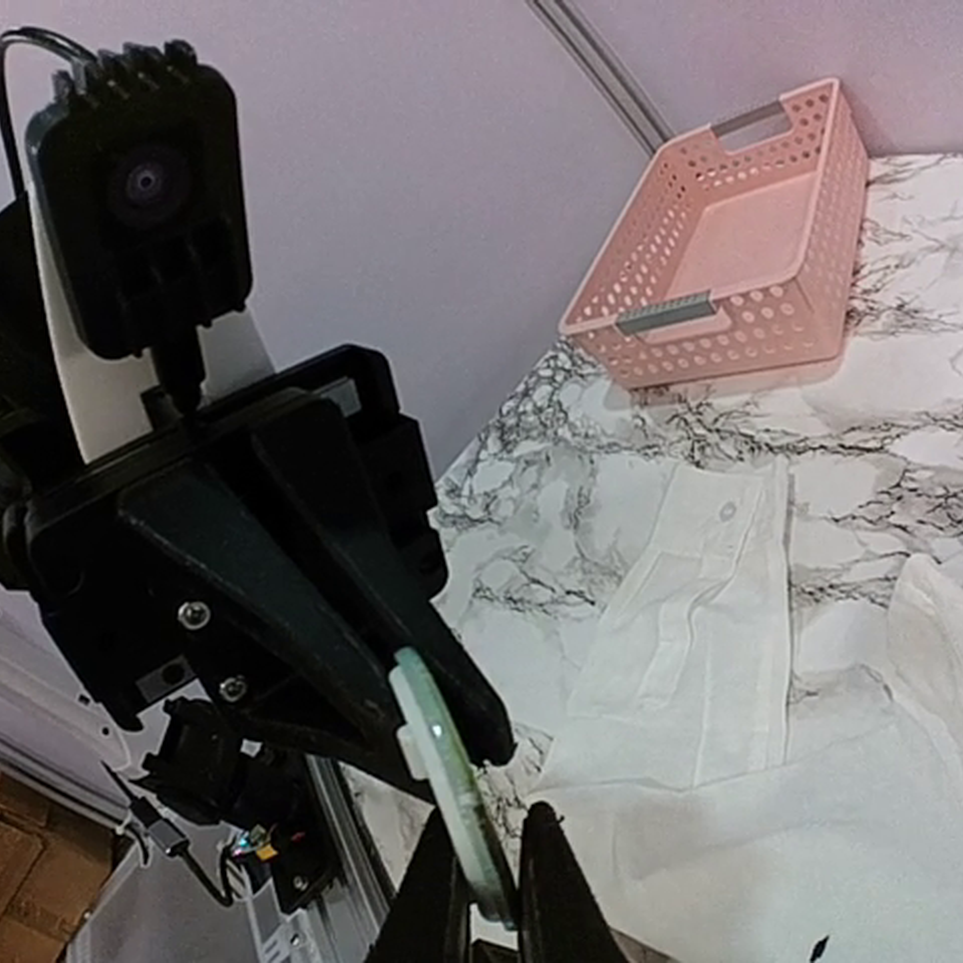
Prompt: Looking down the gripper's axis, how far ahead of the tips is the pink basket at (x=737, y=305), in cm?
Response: Approximately 35.4 centimetres.

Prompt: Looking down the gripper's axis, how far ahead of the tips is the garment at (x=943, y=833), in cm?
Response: Approximately 4.6 centimetres.

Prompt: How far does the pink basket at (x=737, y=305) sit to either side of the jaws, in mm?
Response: Roughly 163 millimetres to the right.

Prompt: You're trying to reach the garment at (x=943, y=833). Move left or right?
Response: Right, I think.

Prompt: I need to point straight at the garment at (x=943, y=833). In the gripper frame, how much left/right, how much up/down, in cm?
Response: It's 15.8 centimetres to the right and 9.9 centimetres down.

